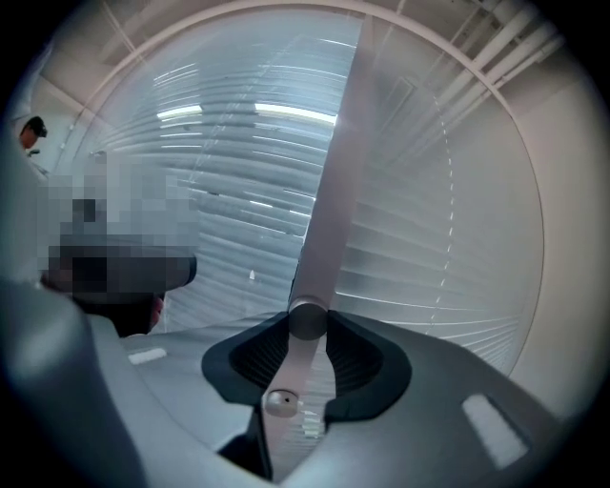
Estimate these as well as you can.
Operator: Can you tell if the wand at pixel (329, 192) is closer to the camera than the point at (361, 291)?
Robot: Yes
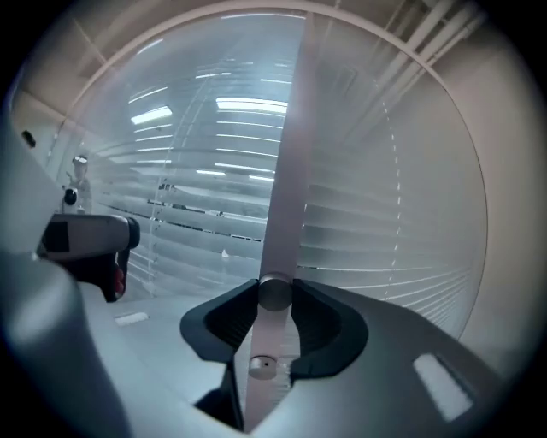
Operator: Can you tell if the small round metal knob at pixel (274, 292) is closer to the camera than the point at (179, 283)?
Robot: Yes
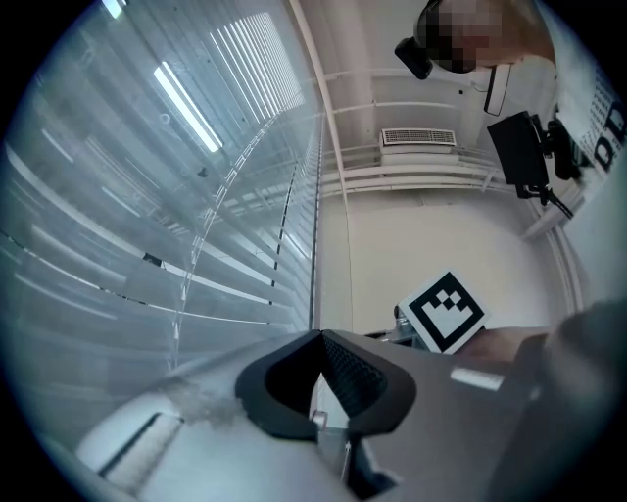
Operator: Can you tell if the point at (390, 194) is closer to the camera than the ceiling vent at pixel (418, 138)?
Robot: No
